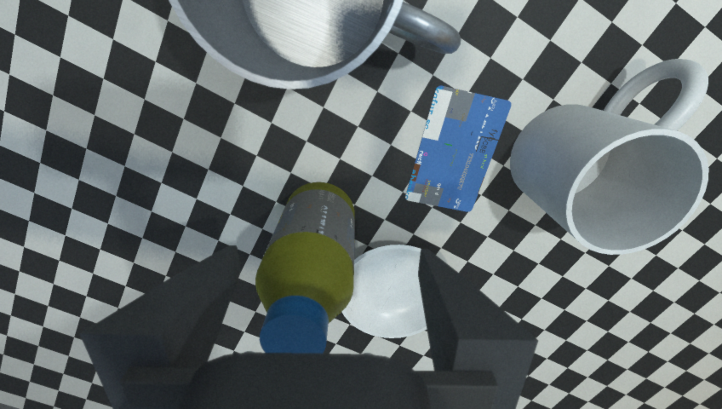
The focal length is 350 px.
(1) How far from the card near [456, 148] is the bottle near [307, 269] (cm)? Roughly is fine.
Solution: ~14 centimetres
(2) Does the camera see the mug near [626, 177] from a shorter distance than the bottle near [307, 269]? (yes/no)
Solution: no
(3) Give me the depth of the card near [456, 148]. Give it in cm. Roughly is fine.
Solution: It's about 25 centimetres away.
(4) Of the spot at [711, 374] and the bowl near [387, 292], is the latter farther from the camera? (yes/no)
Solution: no
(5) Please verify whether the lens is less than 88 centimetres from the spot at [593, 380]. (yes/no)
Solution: yes
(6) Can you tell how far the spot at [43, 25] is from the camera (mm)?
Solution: About 219 millimetres.
